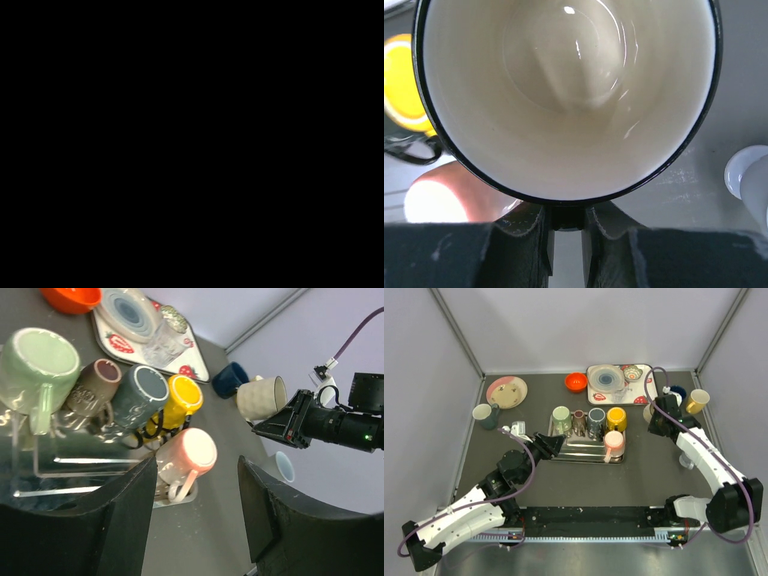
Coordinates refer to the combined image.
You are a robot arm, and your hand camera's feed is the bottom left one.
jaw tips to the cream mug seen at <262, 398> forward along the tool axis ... 276 mm
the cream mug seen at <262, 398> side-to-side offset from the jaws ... 131 mm to the right
